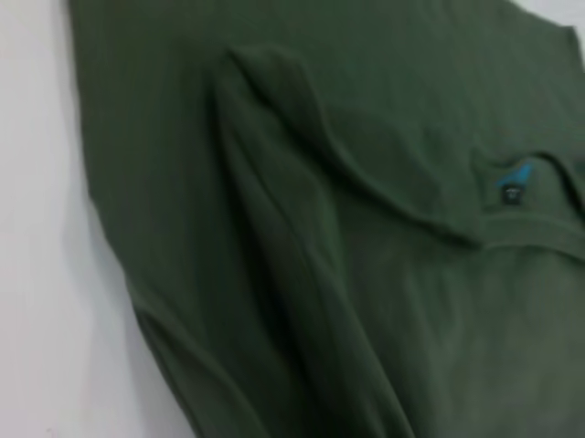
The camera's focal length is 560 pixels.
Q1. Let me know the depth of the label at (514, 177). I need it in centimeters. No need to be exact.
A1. Maybe 38 cm.

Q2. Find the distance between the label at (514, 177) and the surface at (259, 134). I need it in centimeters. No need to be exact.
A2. Close to 21 cm.

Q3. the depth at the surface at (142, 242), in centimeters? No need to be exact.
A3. 21 cm, roughly.

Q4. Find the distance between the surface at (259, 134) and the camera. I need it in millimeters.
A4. 258 mm.

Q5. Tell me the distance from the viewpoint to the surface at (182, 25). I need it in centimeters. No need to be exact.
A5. Looks like 27 cm.

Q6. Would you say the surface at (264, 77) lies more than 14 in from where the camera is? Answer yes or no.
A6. No.

